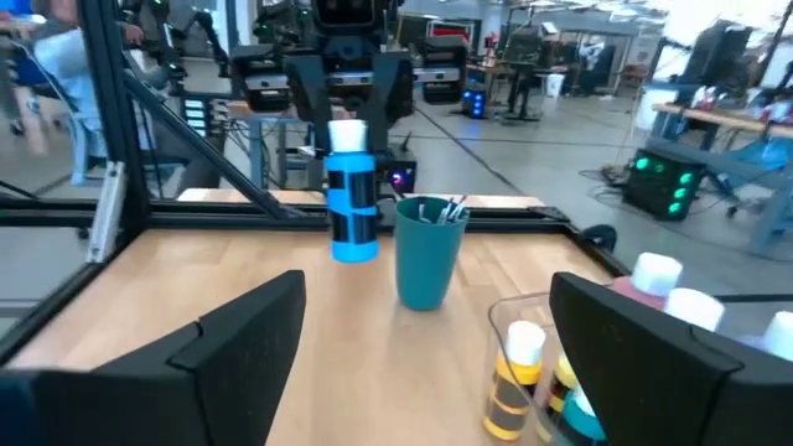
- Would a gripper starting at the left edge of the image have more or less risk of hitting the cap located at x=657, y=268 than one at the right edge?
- Less
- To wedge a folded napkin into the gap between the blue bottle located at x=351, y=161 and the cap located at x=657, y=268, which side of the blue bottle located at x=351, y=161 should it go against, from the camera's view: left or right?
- Right
